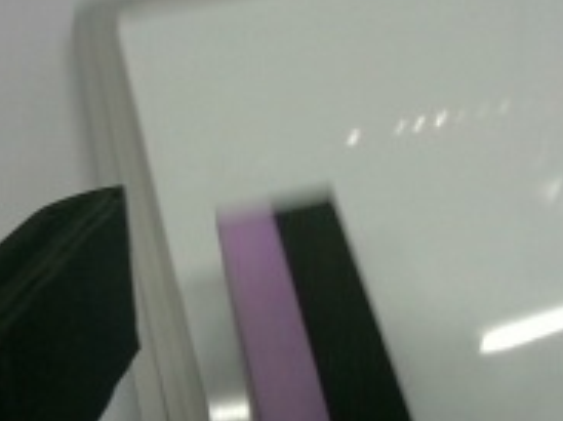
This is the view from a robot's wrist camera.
Am I right that the purple-and-black rectangular block eraser @ x=318, y=388 is closer to the camera than the spot at x=41, y=354, or not?
=> no
From where this photo was taken, how far away is the spot at x=324, y=188?
=> around 22.3 cm
Which one's further back, the spot at x=216, y=259 or the spot at x=259, y=287?
=> the spot at x=216, y=259
Compare the spot at x=515, y=287 with the spot at x=450, y=78: which one is closer to the camera?
=> the spot at x=515, y=287
How far apart are the purple-and-black rectangular block eraser @ x=318, y=388 and the spot at x=515, y=287 in real space, point to point?
=> around 8.9 cm
Judging from the image, how far is the spot at x=216, y=259 from the spot at x=259, y=287?
=> around 6.1 cm
